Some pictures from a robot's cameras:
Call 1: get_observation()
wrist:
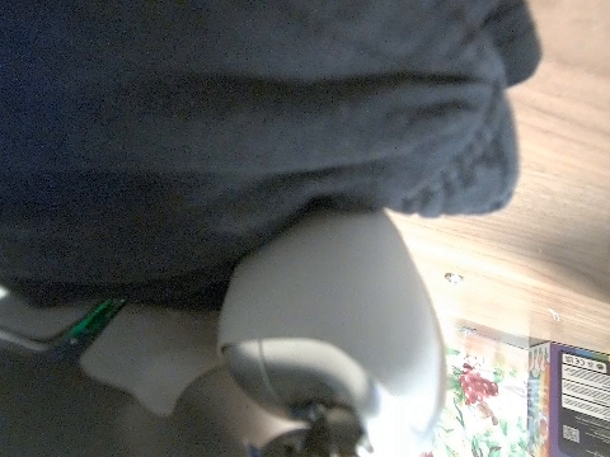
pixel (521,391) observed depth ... 72.4 centimeters
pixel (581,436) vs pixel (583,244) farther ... Pixel (581,436)
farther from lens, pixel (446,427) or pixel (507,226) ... Pixel (446,427)
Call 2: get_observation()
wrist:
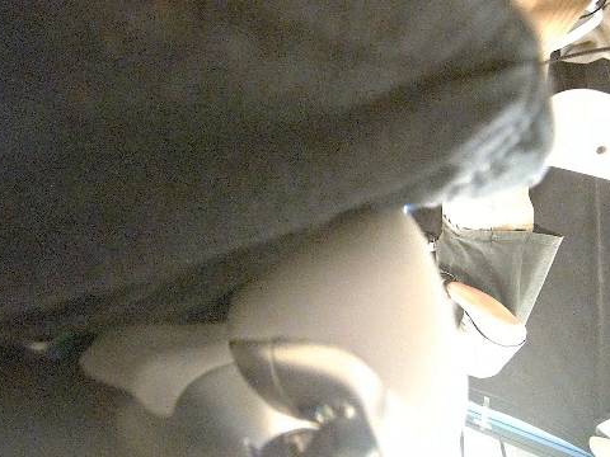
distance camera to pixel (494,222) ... 126.2 centimeters
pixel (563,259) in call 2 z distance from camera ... 148.8 centimeters
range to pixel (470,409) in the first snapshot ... 69.6 centimeters
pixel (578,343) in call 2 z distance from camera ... 151.9 centimeters
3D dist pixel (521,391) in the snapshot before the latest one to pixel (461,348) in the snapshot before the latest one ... 18.1 centimeters
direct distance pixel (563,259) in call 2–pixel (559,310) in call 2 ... 23.1 centimeters
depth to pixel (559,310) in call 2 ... 152.9 centimeters
